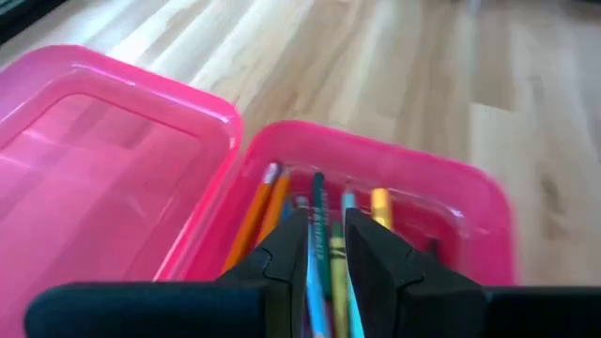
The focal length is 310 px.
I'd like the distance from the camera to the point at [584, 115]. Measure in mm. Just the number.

238

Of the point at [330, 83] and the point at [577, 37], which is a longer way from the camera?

point at [577, 37]

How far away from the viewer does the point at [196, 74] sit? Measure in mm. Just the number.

259

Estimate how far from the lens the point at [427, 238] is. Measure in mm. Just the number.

176

